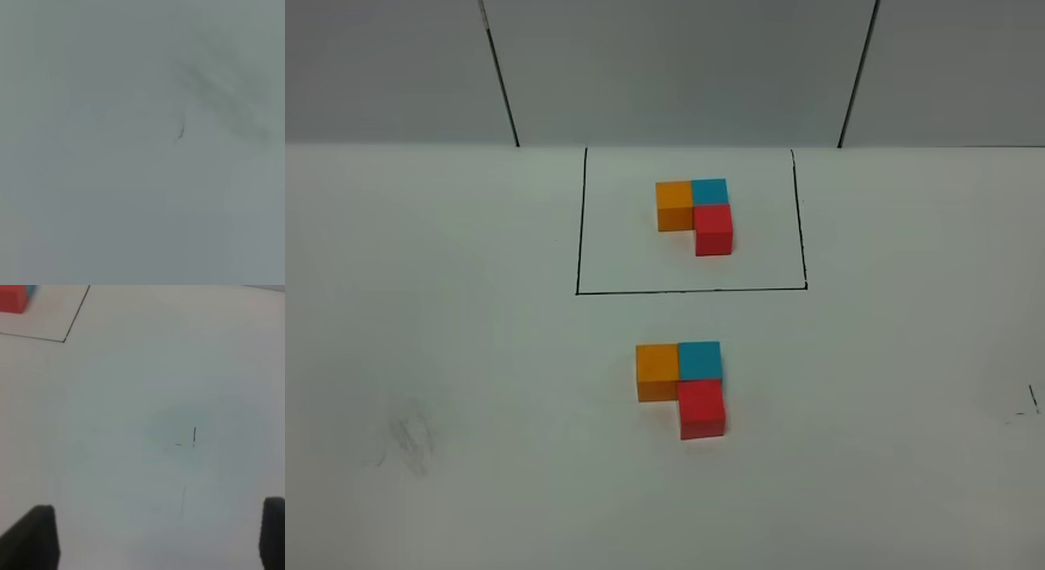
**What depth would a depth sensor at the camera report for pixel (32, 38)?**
32.8 cm

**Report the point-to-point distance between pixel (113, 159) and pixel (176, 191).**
3.2 cm

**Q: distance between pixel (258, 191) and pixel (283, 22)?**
8.9 cm

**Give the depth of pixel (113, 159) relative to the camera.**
29.8 cm

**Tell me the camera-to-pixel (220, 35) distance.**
32.0 cm

